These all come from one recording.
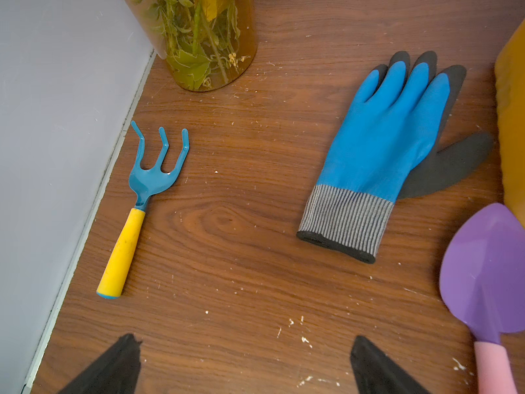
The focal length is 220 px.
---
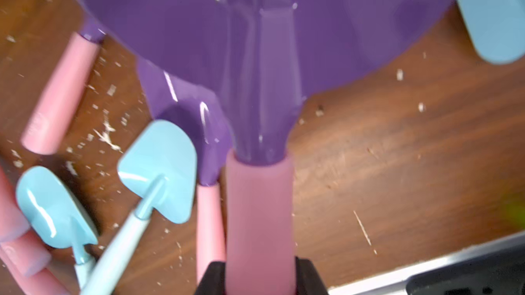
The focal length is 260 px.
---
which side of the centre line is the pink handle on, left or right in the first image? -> Right
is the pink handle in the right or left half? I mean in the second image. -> Left
